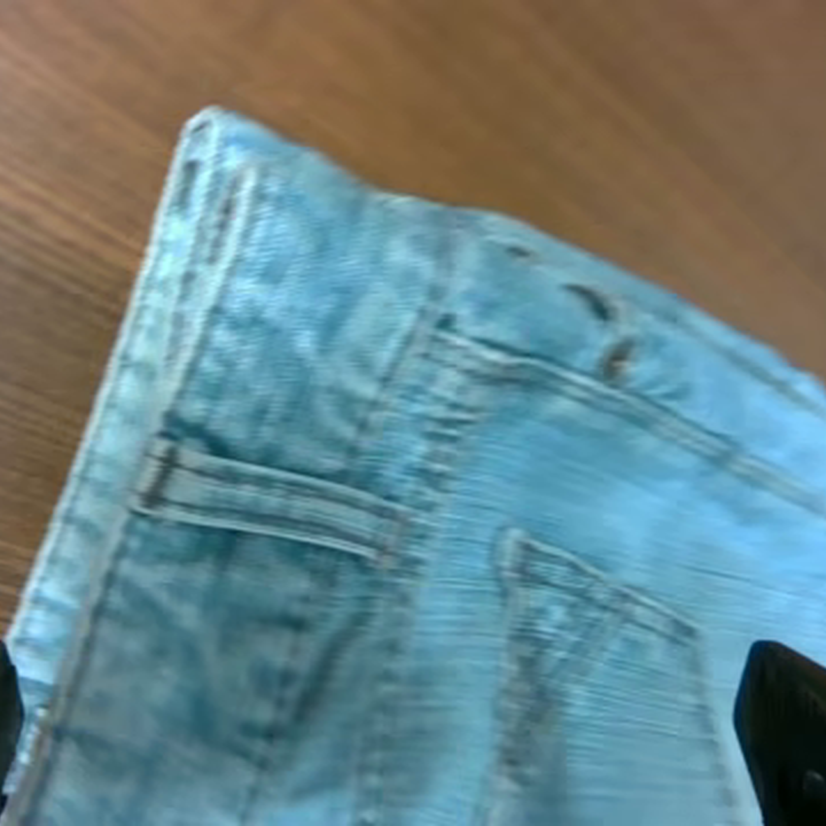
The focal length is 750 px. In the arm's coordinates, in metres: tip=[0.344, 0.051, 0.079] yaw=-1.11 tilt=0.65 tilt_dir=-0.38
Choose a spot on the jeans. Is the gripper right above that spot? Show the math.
Jeans: pixel (462, 496)
Going straight down, the gripper lands at: (184, 542)
Error right in the image ≈ 0.080 m
Error up in the image ≈ 0.006 m
Image right, in the arm's axes = (cos(yaw), sin(yaw)) = (cos(-1.11), sin(-1.11)) = (0.445, -0.896)
Image up, in the arm's axes = (-sin(yaw), cos(yaw)) = (0.896, 0.445)
Move = error right · image right + error up · image up = 0.080 · (0.445, -0.896) + 0.006 · (0.896, 0.445) = (0.041, -0.069) m
Target = tip + move = (0.344, 0.051) + (0.041, -0.069) = (0.385, -0.018) m
Length of the move = √(0.041² + (-0.069)²) = 0.080 m
Lined up (within 0.02 m)? 0.080 ≥ 0.02, so no
